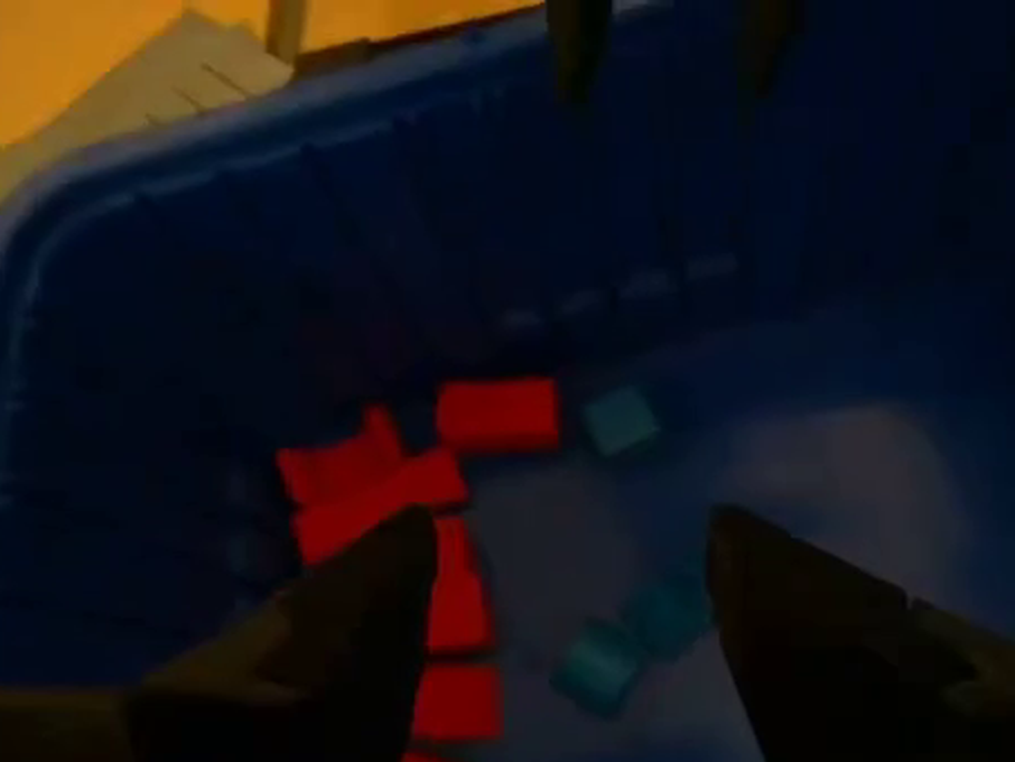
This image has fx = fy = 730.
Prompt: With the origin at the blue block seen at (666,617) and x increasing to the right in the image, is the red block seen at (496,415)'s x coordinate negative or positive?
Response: negative

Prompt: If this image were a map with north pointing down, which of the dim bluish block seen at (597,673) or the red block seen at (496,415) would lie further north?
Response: the dim bluish block

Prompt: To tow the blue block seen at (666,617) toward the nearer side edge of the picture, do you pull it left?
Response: no

